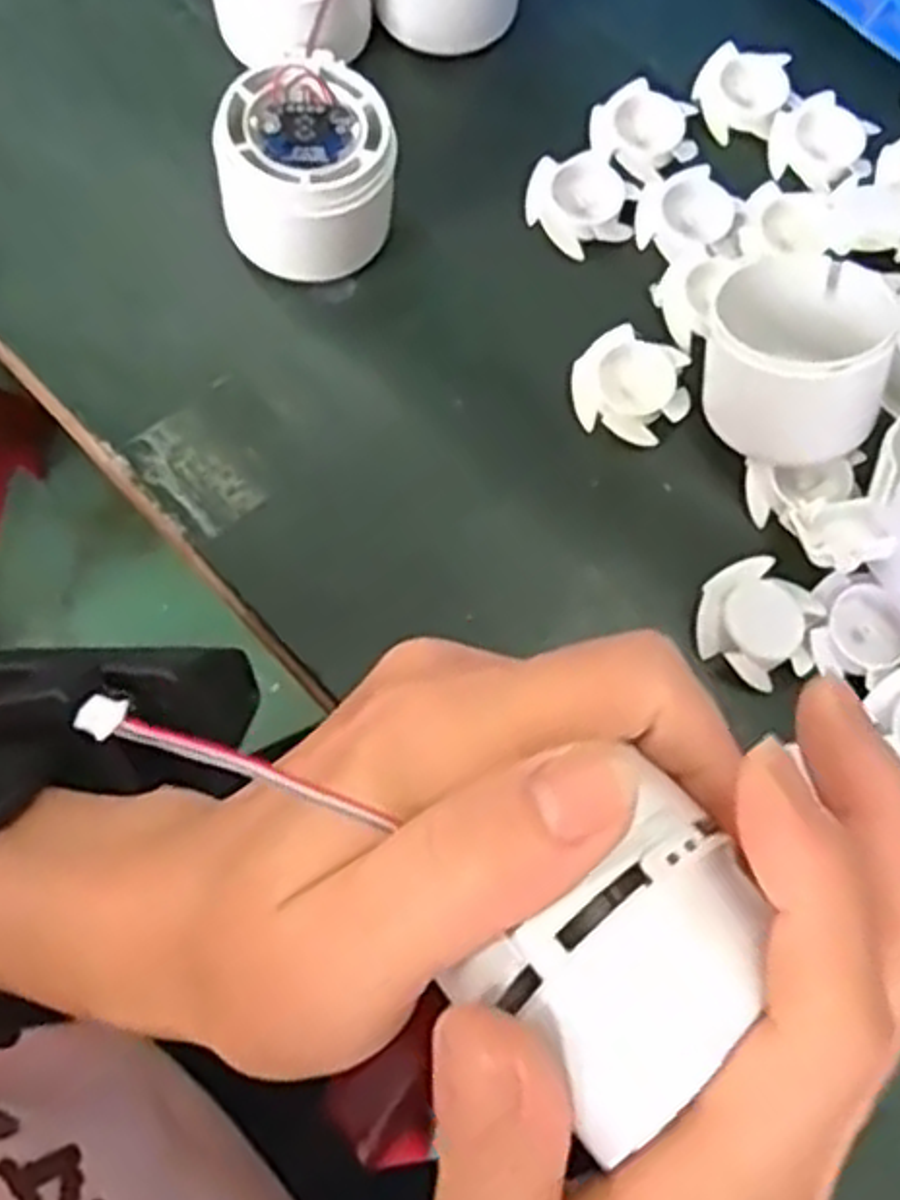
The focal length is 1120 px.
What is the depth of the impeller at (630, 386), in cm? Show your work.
Opposite edges: (630, 325), (630, 445)
True span ≈ 4.2 cm
Span in pixels = 445 - 325 = 120 px
Depth = focal length · true span / span in pixels = 1120 · 4.2 / 120 = 39.2 cm
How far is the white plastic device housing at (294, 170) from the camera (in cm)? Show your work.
Opposite edges: (302, 57), (302, 284)
True span ≈ 7.9 cm
Span in pixels = 284 - 57 = 227 px
Depth = focal length · true span / span in pixels = 1120 · 7.9 / 227 = 39.0 cm
